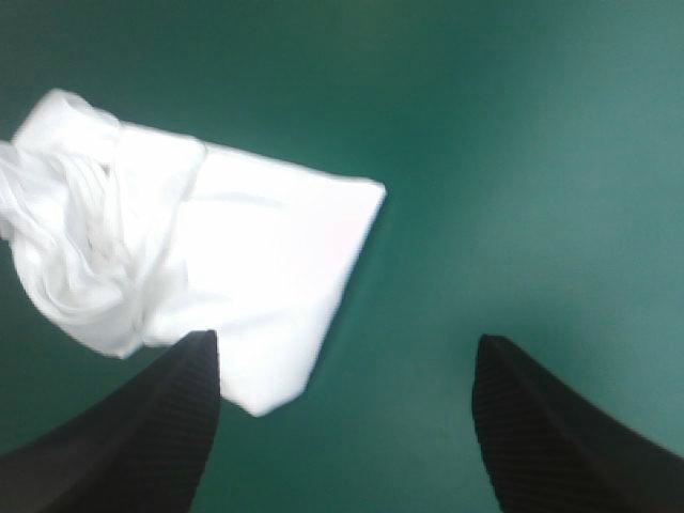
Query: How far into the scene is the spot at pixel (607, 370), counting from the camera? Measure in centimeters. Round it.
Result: approximately 28 centimeters
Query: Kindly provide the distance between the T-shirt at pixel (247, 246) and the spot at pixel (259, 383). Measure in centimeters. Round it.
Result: approximately 9 centimeters
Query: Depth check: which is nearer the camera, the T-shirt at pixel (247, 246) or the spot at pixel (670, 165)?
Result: the spot at pixel (670, 165)
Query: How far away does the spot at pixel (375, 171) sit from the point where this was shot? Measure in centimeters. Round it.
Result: approximately 34 centimeters
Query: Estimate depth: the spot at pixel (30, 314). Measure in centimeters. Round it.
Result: approximately 42 centimeters
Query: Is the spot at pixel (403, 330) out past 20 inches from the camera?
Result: no
